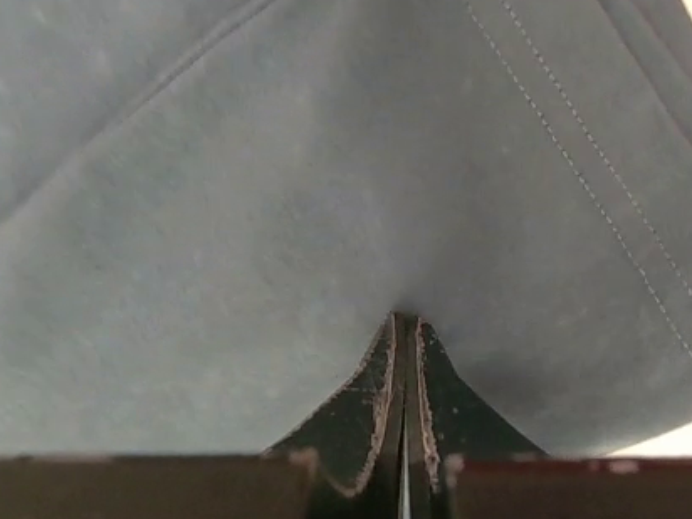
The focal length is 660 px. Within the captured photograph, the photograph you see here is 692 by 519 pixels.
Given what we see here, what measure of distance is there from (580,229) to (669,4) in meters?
0.049

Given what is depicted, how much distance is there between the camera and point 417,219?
14.5 cm

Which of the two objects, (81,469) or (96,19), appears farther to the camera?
(96,19)

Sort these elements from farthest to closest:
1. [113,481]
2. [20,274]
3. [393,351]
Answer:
[20,274], [393,351], [113,481]

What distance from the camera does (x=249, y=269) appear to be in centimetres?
15.5

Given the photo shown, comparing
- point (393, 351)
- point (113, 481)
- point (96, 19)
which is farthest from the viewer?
point (96, 19)

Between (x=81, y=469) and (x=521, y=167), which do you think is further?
(x=521, y=167)

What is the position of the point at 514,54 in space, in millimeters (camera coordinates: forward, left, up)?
(131, -35, 42)

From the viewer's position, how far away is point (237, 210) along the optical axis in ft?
0.498

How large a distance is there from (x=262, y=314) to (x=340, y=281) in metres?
0.021

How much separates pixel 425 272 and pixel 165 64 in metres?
0.073

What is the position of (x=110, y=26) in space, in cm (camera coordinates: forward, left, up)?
(14.6, 5.1, 5.1)

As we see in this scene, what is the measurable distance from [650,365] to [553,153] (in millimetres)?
54

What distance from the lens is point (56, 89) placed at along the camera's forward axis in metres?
0.153

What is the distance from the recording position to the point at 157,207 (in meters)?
0.155

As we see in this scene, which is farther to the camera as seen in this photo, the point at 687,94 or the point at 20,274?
the point at 20,274

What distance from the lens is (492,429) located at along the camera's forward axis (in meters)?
0.086

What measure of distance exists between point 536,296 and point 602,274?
0.050 feet

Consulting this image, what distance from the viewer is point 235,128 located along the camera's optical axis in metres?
0.147

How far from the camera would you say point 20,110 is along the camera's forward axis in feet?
0.511

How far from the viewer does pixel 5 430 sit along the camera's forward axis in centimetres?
18.1

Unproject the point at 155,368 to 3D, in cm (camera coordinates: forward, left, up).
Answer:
(16.7, 4.6, -2.7)

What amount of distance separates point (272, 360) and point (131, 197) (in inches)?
1.96
